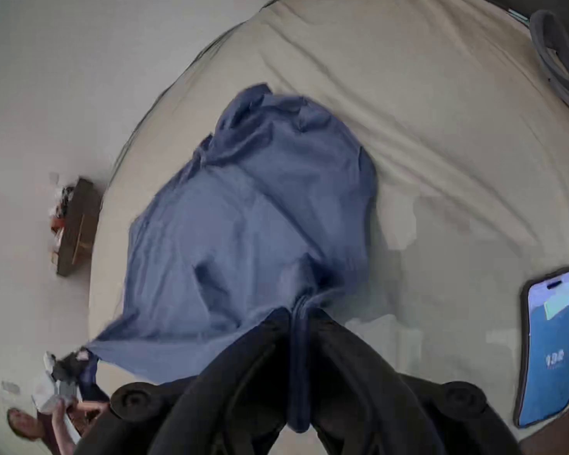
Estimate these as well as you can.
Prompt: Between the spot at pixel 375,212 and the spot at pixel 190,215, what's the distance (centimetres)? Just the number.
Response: 32.0

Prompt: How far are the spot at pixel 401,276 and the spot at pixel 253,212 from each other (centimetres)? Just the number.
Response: 18.8

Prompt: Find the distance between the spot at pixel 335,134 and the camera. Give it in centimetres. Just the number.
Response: 25.8

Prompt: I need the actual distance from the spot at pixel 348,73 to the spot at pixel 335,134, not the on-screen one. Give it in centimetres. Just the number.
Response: 13.4

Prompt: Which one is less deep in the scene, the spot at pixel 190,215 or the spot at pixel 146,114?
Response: spot at pixel 190,215

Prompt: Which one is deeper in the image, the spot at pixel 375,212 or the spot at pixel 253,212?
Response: spot at pixel 253,212

